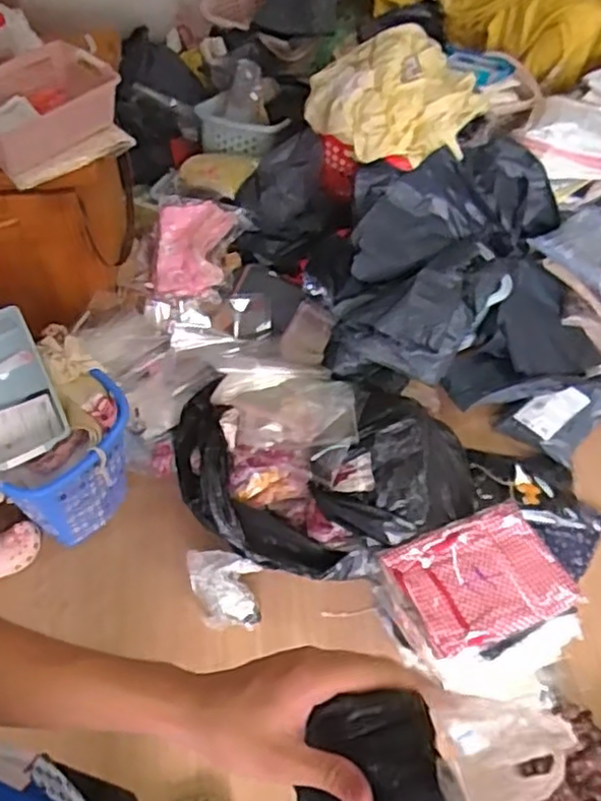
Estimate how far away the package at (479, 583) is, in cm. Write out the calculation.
Opposite edges: (394, 621), (553, 554)
Physical span: about 33.0 cm
Span in the image = sqrt((553 - 394)^2 + (621 - 554)^2) = 173 px
Focal length: about 690 px
Depth = focal length * physical span / span in the image = 690 * 33.0 / 173 = 131.6 cm
